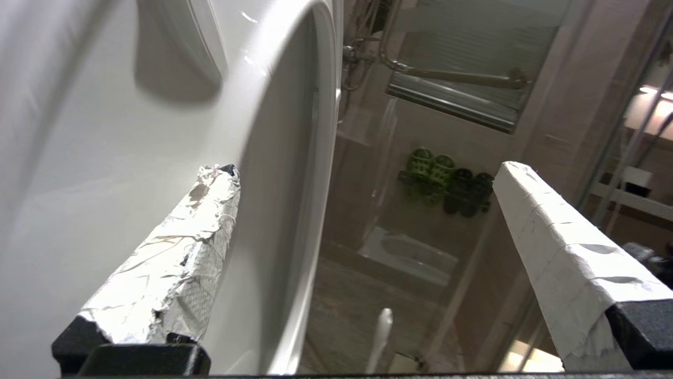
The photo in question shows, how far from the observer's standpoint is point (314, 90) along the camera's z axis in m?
0.27

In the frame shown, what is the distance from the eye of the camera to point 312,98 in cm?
27.4

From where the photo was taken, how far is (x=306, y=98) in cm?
27.4

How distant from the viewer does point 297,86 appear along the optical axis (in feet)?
0.88

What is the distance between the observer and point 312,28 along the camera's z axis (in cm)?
23.0
